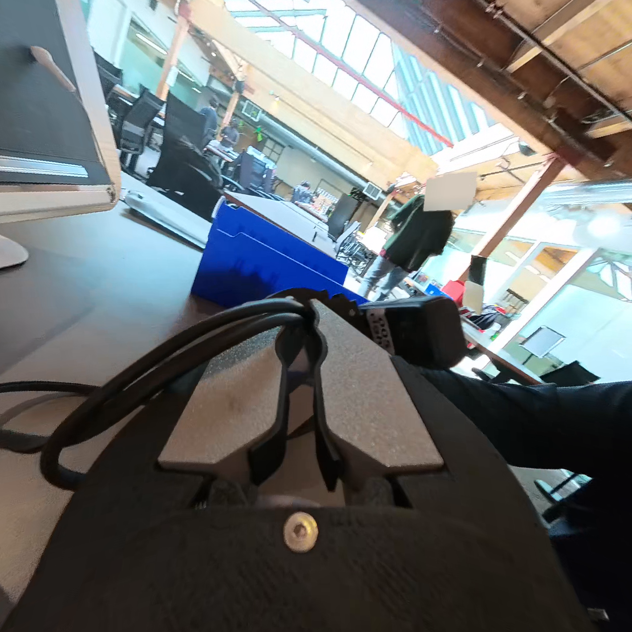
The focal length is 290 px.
Q: Can you tell me whether the table at (x=68, y=281) or the blue bin at (x=264, y=266) is closer to the camera? Reply in plain English.
A: The table.
Q: Estimate the distance between the camera and the monitor at (x=11, y=130). Reply in plain English.
A: The monitor at (x=11, y=130) sits about 6.8 in away.
Q: Compare the person at (x=415, y=236) with the point at (x=436, y=86): which one is closer to the camera? Reply in plain English.
A: The person at (x=415, y=236).
Q: What distance separates the point at (x=78, y=344) from the camera? Reply in plain English.
A: Roughly 8.4 in.
Q: Quick one: depth of the point at (x=512, y=428)? Reply in plain English.
A: Roughly 15.1 in from the viewpoint.
Q: farther from camera: the point at (x=118, y=106) or the point at (x=443, y=377)? Reply in plain English.
A: The point at (x=118, y=106) sits farther back.
